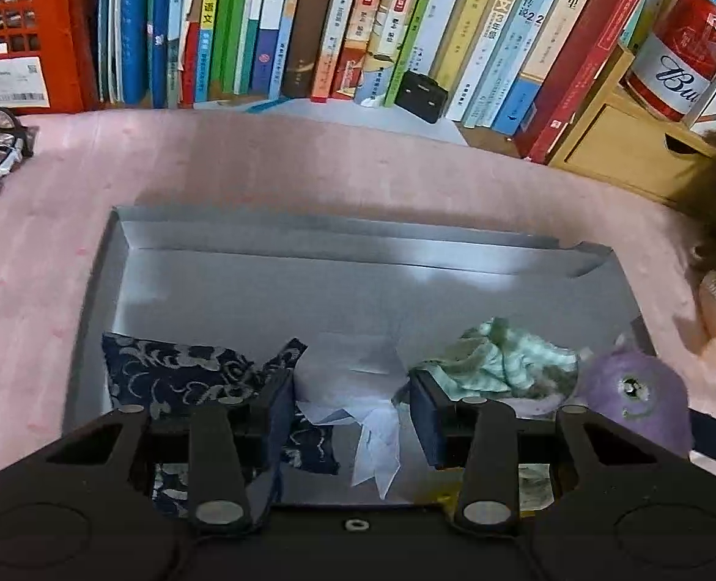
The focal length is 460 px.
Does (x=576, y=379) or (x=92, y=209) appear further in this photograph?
(x=92, y=209)

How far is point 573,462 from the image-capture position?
0.234ft

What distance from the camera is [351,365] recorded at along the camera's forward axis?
14.2 cm

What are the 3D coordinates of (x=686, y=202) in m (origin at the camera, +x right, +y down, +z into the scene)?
(0.344, -0.088, 0.381)

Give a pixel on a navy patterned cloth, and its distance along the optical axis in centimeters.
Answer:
(176, 374), 16.5 centimeters

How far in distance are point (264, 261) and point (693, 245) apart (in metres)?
0.402

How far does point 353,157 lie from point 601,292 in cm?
19.2

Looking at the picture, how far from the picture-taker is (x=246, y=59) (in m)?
0.294

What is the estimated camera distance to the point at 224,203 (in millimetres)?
256

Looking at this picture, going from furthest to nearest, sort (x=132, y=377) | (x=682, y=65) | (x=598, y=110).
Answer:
(x=598, y=110), (x=682, y=65), (x=132, y=377)

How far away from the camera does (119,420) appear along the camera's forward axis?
0.084 metres

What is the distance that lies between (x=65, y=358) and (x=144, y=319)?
0.046 metres

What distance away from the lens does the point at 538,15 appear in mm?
280

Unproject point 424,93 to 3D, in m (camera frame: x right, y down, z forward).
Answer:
(0.055, -0.160, 0.346)

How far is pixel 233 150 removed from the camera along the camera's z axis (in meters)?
0.281

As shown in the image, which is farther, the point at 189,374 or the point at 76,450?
the point at 189,374

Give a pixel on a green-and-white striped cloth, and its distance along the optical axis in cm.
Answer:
(506, 362), 17.5 cm

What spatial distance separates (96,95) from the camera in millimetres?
266

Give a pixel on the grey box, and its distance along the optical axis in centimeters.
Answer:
(164,277), 21.6 centimeters

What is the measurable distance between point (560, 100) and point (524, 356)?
0.808ft
